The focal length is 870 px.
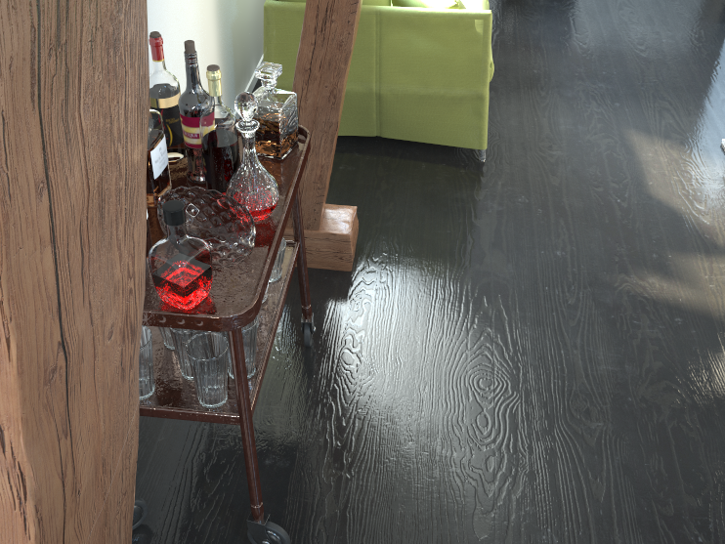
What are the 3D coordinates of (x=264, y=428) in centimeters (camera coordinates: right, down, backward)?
(-26, 42, -234)

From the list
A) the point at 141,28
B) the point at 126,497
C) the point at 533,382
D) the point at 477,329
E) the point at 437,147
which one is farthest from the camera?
the point at 437,147

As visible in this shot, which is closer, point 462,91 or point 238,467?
point 238,467

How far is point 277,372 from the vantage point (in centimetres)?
251

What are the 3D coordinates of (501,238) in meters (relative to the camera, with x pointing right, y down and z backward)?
(0.49, -0.12, -3.06)

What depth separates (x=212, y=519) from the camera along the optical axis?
2.10m

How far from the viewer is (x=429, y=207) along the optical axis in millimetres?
3212

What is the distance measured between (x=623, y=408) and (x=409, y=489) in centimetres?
67

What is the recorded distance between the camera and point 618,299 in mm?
2802

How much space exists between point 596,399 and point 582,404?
0.05 metres

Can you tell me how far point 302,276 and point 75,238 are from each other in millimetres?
2075

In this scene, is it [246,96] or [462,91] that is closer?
[246,96]

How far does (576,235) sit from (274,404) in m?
1.31

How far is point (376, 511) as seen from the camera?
2.13 metres

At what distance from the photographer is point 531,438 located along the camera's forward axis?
2.33m

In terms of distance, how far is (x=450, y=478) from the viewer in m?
2.22

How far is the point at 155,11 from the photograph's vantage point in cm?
259

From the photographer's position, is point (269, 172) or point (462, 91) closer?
point (269, 172)

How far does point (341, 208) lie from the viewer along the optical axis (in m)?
2.92

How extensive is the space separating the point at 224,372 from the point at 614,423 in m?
1.15

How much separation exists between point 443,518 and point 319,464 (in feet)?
1.14

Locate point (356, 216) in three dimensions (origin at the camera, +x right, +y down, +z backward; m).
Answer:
(-0.02, -0.19, -2.93)

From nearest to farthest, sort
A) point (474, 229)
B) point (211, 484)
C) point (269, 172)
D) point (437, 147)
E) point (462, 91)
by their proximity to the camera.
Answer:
point (269, 172), point (211, 484), point (474, 229), point (462, 91), point (437, 147)
